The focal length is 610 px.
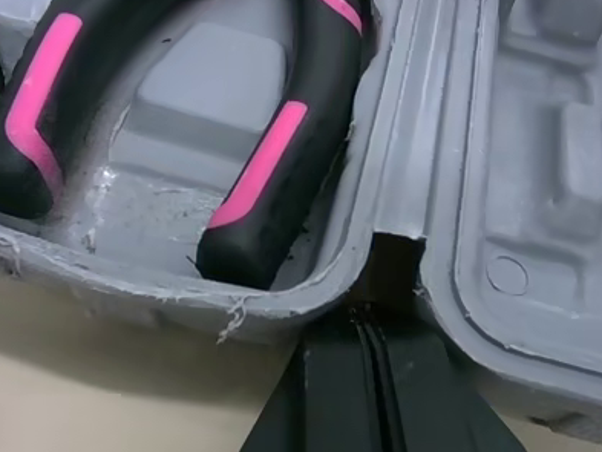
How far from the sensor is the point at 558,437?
0.095 meters

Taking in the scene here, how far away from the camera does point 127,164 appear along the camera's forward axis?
10.5 cm

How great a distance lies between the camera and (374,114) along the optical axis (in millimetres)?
107

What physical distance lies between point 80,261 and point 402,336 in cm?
4.5

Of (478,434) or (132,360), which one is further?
(132,360)

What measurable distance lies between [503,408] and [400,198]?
0.036 m

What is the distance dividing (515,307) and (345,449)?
3.8 centimetres

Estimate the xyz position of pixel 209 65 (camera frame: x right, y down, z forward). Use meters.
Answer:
(-0.017, -0.030, 0.116)

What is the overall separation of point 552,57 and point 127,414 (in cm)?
11.0

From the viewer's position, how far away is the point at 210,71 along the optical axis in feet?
0.379

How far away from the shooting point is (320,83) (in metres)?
0.107

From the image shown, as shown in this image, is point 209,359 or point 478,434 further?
point 209,359

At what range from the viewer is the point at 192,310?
8.1 cm

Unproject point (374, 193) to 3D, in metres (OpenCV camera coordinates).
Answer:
(0.012, -0.005, 0.096)

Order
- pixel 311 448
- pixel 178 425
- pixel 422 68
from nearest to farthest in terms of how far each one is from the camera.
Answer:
pixel 311 448
pixel 178 425
pixel 422 68

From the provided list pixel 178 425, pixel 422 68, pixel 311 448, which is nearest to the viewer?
pixel 311 448

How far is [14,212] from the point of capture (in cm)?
8.9

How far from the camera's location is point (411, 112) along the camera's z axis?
106mm

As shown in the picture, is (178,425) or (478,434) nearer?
(478,434)

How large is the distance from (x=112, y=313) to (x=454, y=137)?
0.204ft

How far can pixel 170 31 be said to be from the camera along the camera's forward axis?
0.120 meters

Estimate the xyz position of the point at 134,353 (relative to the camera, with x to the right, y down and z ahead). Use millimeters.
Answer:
(-27, 20, 95)
